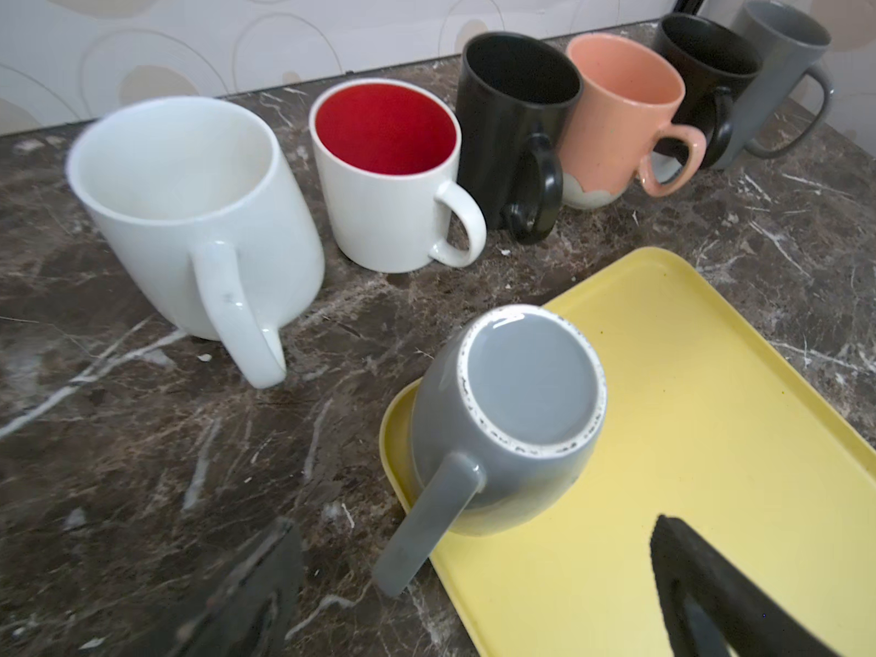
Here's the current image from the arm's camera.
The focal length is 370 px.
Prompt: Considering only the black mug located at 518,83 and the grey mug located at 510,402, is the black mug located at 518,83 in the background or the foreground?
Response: The background.

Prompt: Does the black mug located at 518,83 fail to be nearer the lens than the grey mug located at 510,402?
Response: Yes.

